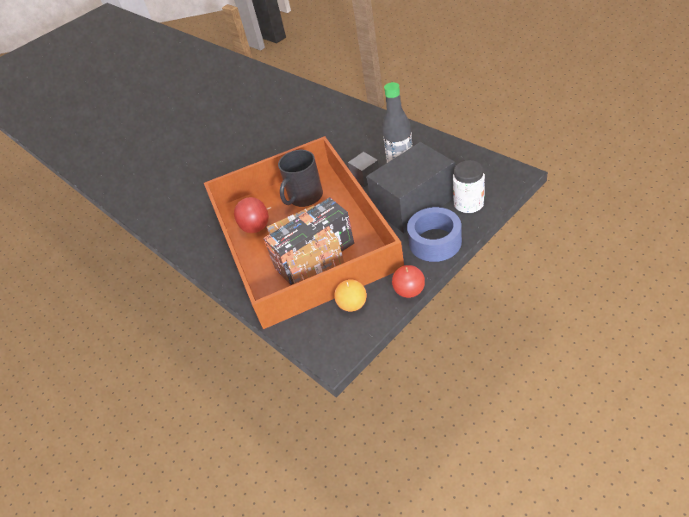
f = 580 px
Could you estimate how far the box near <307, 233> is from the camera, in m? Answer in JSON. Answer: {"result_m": 1.12}
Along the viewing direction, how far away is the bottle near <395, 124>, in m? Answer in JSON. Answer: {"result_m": 1.21}
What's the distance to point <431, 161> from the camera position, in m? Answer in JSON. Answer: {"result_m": 1.20}
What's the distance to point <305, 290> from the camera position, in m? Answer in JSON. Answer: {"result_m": 1.08}
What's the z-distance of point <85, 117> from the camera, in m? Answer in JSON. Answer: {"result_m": 1.75}
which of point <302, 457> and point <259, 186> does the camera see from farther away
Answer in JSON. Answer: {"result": "point <302, 457>"}
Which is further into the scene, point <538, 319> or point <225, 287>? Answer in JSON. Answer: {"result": "point <538, 319>"}
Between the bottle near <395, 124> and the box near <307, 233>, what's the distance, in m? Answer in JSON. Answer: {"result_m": 0.31}
